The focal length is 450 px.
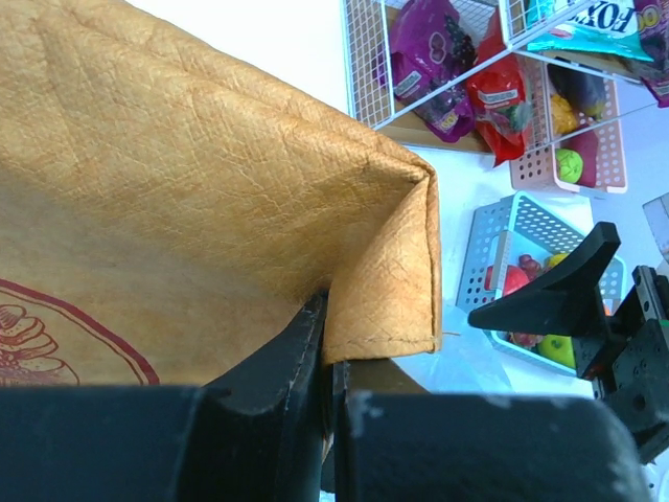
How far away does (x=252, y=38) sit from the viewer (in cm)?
52.1

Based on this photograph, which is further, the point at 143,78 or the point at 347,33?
the point at 347,33

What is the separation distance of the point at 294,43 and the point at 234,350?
1.579ft

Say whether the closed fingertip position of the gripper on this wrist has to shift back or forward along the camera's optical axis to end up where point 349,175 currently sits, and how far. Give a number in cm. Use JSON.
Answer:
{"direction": "back", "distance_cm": 3.4}

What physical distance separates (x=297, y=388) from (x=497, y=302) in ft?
0.933

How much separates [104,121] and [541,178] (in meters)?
0.680

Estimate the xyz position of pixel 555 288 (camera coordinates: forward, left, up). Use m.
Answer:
(0.308, -0.154, -0.026)

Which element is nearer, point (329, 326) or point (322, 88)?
point (329, 326)

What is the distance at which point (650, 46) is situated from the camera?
1.324 feet

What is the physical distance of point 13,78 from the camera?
0.109 m

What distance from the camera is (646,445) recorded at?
21.2 centimetres

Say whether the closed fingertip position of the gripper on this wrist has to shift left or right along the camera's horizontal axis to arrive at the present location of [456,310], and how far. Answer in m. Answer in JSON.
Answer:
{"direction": "right", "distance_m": 0.159}

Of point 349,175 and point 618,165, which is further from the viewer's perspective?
point 618,165

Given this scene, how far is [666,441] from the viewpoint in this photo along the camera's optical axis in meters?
0.208

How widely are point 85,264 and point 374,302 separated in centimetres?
9.8

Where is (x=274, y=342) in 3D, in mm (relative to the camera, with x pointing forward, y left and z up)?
(103, 14, -21)

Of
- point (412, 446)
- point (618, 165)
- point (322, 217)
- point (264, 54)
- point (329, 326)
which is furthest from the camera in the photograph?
point (618, 165)

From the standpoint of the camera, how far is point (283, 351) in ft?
0.315

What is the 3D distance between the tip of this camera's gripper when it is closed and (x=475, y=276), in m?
0.507

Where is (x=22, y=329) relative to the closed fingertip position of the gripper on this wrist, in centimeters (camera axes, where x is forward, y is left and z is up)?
(1.5, 11.2, -1.0)

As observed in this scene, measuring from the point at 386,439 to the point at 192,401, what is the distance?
1.7 cm

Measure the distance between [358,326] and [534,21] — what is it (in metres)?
0.363

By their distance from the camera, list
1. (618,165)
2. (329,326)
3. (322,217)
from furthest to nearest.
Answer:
(618,165) → (322,217) → (329,326)

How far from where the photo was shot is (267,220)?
12.5cm

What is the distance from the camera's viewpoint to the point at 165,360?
0.556 feet

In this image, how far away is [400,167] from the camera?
4.44 inches

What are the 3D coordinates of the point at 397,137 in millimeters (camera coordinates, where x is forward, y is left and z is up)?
(600, -84, 150)
